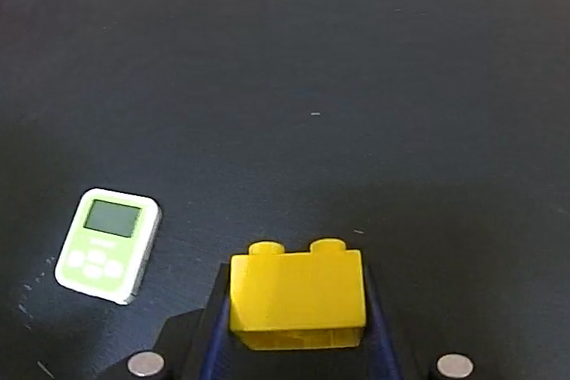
**What's the minimum gripper opening that fits around the yellow block seen at (289,300)? No need to be exact.**
Roughly 3 cm.

**What's the camera's distance to the yellow block seen at (289,300)? No need to be exact.**
Roughly 10 cm.

**How distant is the yellow block seen at (289,300) from the green timer seen at (109,236)? No need to be exact.**
Roughly 11 cm.

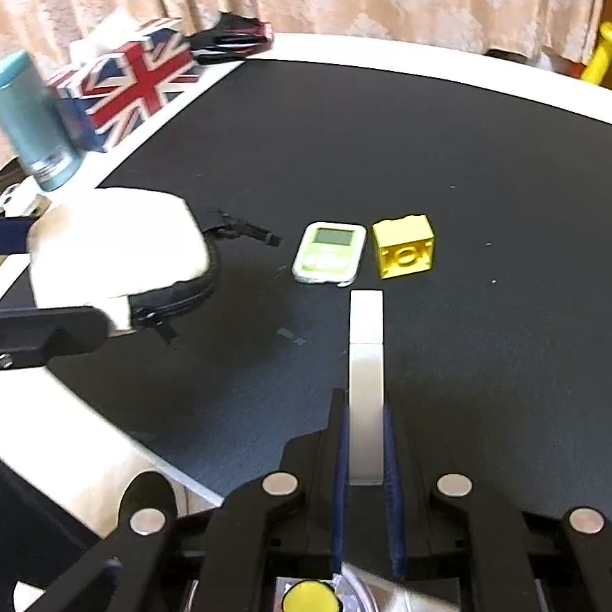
**What's the minimum gripper opening that fits around the green timer? No need to be exact.**
Roughly 4 cm.

**What's the camera's distance to the yellow block seen at (404,244)? No need to be exact.**
Roughly 26 cm.

**How distant is the yellow block seen at (404,244) from the green timer seen at (327,256)? No need to be exact.**
Roughly 5 cm.

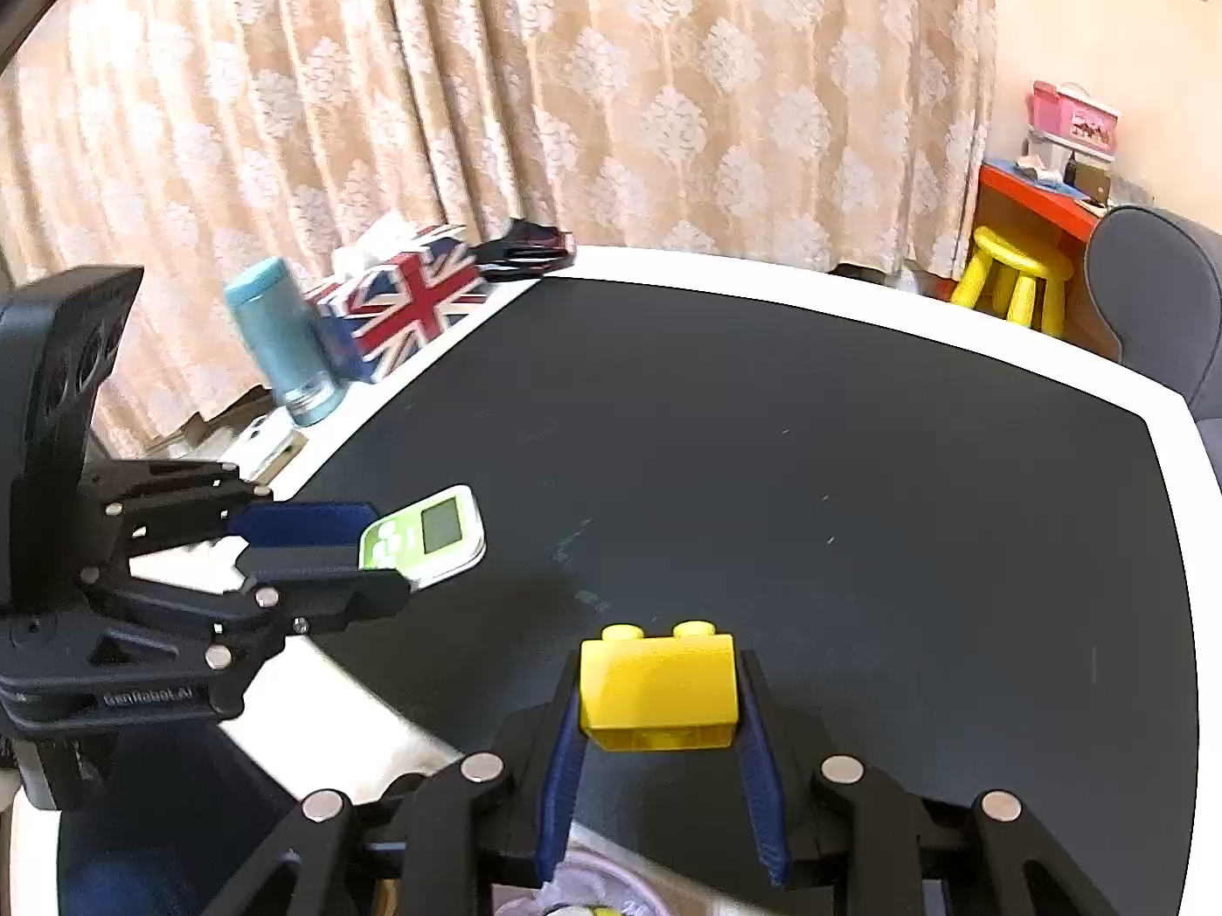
**What's the camera's distance to the yellow block? No need to be exact.**
Roughly 10 cm.

**How distant is the yellow stool seen at (1023,259) from the yellow block seen at (649,693)? No need to be exact.**
Roughly 143 cm.

